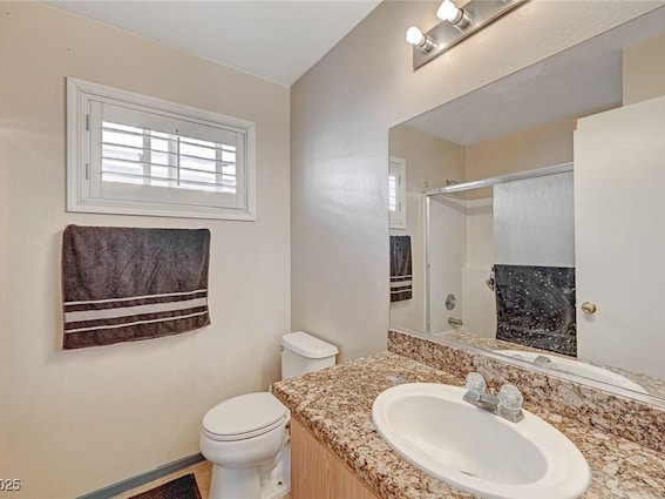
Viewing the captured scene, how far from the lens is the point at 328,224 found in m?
1.71

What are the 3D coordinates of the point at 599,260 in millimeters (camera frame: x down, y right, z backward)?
(27, 678, -790)

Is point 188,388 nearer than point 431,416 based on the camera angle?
No

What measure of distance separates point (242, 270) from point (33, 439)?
3.90 ft

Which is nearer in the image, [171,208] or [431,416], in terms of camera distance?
[431,416]

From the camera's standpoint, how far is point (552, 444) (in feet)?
2.19

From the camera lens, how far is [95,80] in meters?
1.49

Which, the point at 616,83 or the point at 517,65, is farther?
the point at 517,65

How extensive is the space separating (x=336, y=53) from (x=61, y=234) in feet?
5.33

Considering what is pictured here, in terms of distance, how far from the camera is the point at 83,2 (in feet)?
4.52

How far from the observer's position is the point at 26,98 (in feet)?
4.43

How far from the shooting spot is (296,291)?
203cm

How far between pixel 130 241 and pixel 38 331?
542 millimetres

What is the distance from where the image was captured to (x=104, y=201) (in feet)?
4.90

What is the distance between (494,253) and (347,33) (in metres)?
1.31

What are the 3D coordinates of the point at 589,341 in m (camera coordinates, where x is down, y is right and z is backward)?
(0.24, 0.67, -0.81)

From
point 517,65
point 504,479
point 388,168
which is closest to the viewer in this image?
point 504,479

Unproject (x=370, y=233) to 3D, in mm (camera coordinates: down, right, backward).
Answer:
(-76, 174, -1441)

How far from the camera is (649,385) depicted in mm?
708

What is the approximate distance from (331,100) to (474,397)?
1.54 m

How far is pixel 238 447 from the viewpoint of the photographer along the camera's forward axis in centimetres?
132

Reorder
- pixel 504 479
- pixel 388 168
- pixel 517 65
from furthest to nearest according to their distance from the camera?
pixel 388 168, pixel 517 65, pixel 504 479

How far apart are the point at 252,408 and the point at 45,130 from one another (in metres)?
1.60
